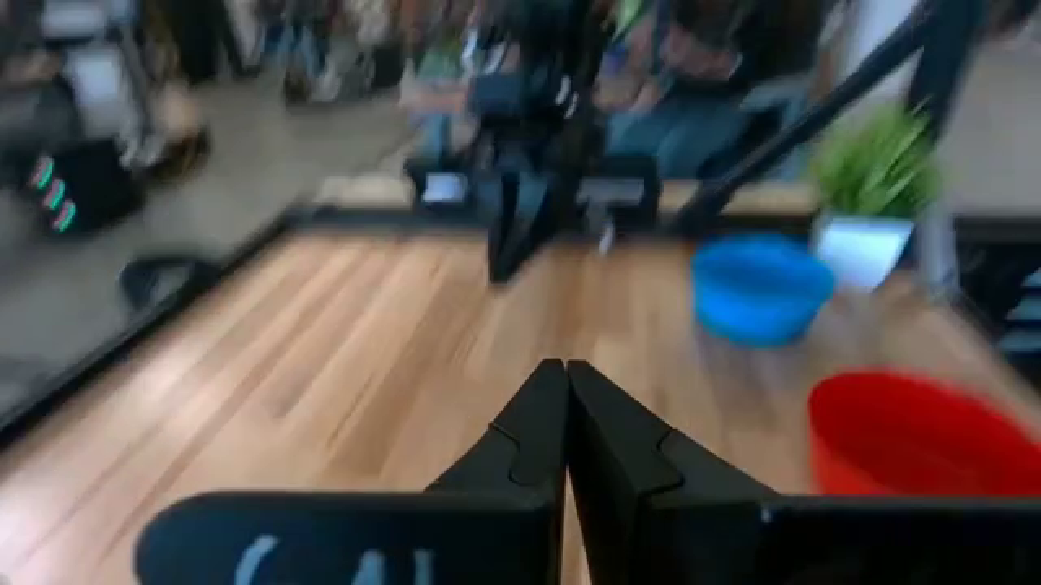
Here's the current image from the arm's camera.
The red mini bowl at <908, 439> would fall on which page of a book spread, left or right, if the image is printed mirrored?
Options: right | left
left

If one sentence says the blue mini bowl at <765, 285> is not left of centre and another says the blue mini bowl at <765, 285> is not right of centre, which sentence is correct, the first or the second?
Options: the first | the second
the first

